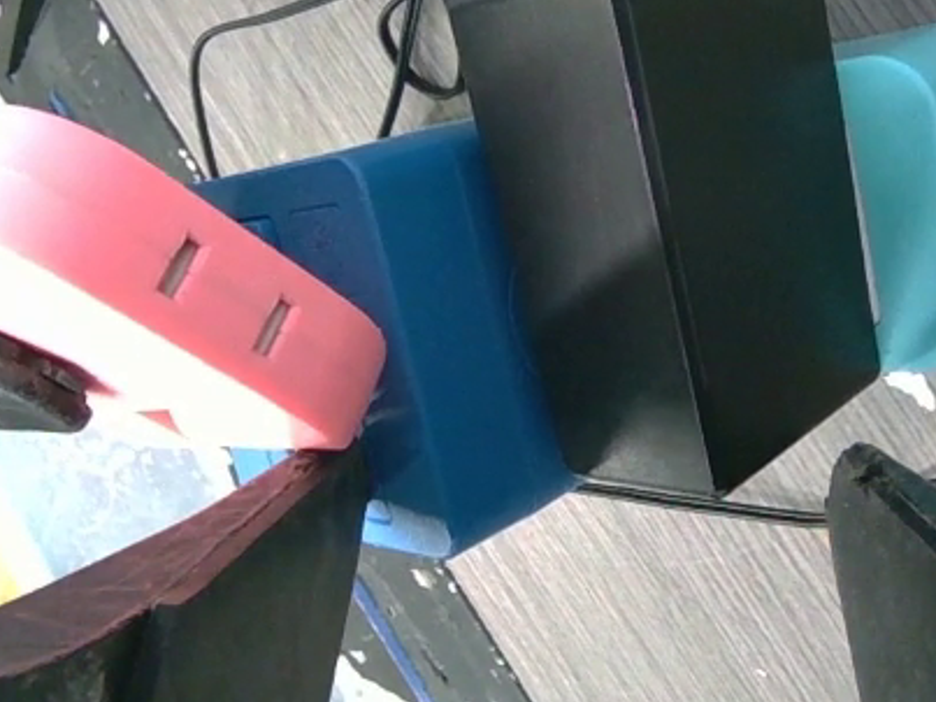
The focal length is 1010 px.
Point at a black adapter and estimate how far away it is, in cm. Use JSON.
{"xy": [646, 56], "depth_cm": 11.3}
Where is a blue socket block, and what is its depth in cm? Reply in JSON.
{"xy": [379, 215], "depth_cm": 12.7}
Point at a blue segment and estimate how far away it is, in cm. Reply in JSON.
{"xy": [934, 115], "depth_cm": 13.1}
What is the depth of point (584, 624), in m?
0.293
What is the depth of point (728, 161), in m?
0.122
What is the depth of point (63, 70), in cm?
37.8
